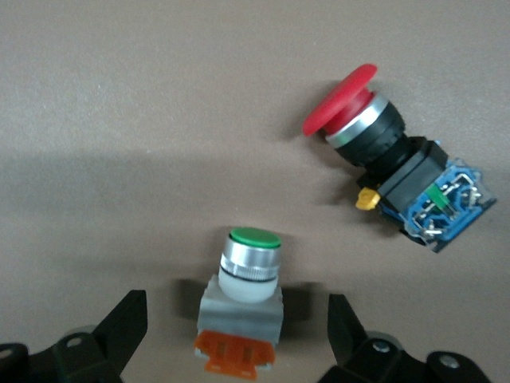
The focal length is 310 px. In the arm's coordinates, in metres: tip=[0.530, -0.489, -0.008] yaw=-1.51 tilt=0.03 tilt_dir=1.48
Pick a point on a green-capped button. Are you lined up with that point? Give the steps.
Green-capped button: pixel (253, 237)
Going straight down, the gripper lands at: (238, 311)
Offset right in the image ≈ 0.011 m
Offset up in the image ≈ 0.044 m
Image right, in the arm's axes = (cos(yaw), sin(yaw)) = (cos(-1.51), sin(-1.51)) = (0.061, -0.998)
Image up, in the arm's axes = (-sin(yaw), cos(yaw)) = (0.998, 0.061)
Move = offset right × image right + offset up × image up = 0.011 × (0.061, -0.998) + 0.044 × (0.998, 0.061) = (0.045, -0.008) m
New position = tip + move = (0.530, -0.489) + (0.045, -0.008) = (0.575, -0.497) m
Length of the move = √(0.045² + (-0.008)²) = 0.046 m
Lined up (within 0.02 m)? 0.046 ≥ 0.02, so no
